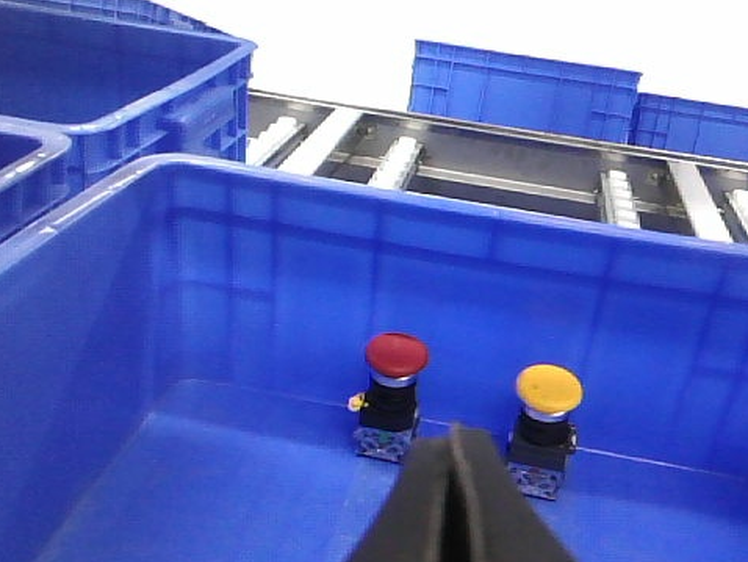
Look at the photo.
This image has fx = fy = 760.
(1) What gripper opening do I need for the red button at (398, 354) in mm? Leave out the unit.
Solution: 35
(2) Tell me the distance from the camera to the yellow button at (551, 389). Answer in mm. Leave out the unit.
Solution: 423
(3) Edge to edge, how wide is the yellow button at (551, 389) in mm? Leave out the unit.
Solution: 37
